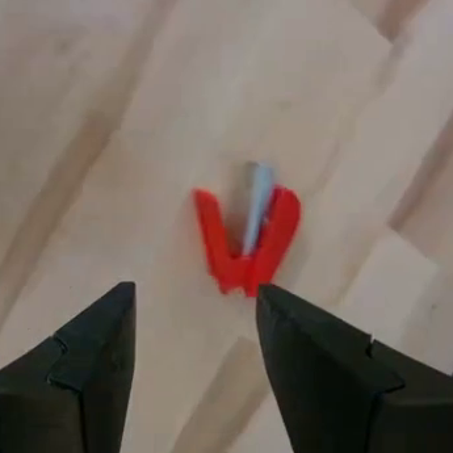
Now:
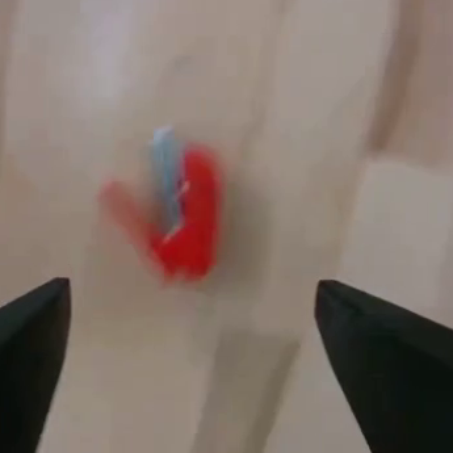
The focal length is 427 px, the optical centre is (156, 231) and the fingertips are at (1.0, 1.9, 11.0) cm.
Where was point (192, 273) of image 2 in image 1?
[246, 294]
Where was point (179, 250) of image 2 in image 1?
[247, 272]
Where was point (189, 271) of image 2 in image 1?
[245, 291]
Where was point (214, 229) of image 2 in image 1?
[280, 264]
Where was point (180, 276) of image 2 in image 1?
[237, 293]
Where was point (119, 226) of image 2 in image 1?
[198, 232]
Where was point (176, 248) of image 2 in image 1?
[246, 270]
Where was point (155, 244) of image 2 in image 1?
[225, 259]
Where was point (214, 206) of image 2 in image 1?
[287, 246]
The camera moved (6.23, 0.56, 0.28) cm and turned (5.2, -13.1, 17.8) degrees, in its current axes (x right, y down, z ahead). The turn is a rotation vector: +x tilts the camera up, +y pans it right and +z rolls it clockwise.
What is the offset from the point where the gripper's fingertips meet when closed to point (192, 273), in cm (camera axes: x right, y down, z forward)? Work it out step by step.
Same point in image 1: (246, 294)
Lens distortion: small
With the camera's turn undone = (246, 294) rotated by (-5.2, 13.1, -17.8) degrees = (379, 291)
Shift in x = 379 - 192 = 187 px
Pixels from centre = 379 - 156 = 223 px
Depth = (focal length · move right - pixels from centre · move ahead) / shift = (427 · 6.23 - 223 · 0.28) / 187 = (2660.21 - 62.44) / 187 = 2597.77 / 187 = 13.9 cm
Right of the camera = (x - centre x) · depth / focal length = (192 - 156) · 13.9 / 427 = 1.2 cm
Down from the camera = (y - centre y) · depth / focal length = (273 - 231) · 13.9 / 427 = 1.4 cm
Offset = (right, down, depth) - fingertips = (1.2, 1.4, 13.9) - (1.0, 1.9, 11.0) = (0.2, -0.5, 2.9) cm
Would the fingertips close on that exact spot? no
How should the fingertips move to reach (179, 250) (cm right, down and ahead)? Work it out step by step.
Same point in image 1: (247, 272)
Lens distortion: small
With the camera's turn undone = (247, 272) rotated by (-5.2, 13.1, -17.8) degrees = (372, 267)
Shift in x = 372 - 179 = 193 px
Pixels from centre = 372 - 156 = 216 px
Depth = (focal length · move right - pixels from centre · move ahead) / shift = (427 · 6.23 - 216 · 0.28) / 193 = (2660.21 - 60.48) / 193 = 2599.73 / 193 = 13.5 cm
Right of the camera = (x - centre x) · depth / focal length = (179 - 156) · 13.5 / 427 = 0.7 cm
Down from the camera = (y - centre y) · depth / focal length = (250 - 231) · 13.5 / 427 = 0.6 cm
Offset = (right, down, depth) - fingertips = (0.7, 0.6, 13.5) - (1.0, 1.9, 11.0) = (-0.3, -1.3, 2.5) cm
Would the fingertips close on that exact spot? no
